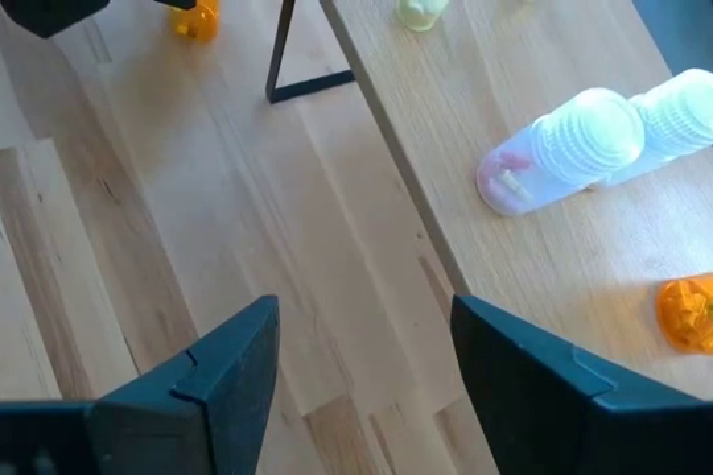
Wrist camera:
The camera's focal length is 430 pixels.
From the camera's view, the space between the orange bottle at x=196, y=20 and the white cap at x=589, y=139 lies on which side of the orange bottle at x=196, y=20, left or right? -> right
Looking from the camera, where would a wedge on the orange bottle at x=196, y=20 stop it from drifting sideways into the white cap at x=589, y=139, right or left? -> right
With pixel rows counted downward from the top edge, which has the smaller row number, the orange bottle at x=196, y=20 or the white cap at x=589, y=139? -> the orange bottle
